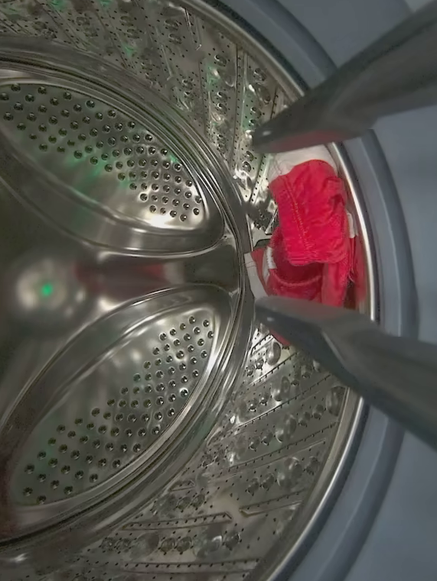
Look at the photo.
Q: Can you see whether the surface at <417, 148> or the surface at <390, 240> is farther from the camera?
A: The surface at <390, 240>
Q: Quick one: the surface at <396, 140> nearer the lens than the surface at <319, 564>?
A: Yep
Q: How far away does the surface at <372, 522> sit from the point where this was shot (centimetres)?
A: 23.5 centimetres
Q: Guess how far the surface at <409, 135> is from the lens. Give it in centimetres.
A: 17.6 centimetres
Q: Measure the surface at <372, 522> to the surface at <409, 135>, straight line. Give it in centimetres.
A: 21.5 centimetres
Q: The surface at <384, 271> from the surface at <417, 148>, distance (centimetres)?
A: 7.7 centimetres
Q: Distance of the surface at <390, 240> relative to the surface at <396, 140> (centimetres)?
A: 6.1 centimetres
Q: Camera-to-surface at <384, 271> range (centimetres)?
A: 22.9 centimetres
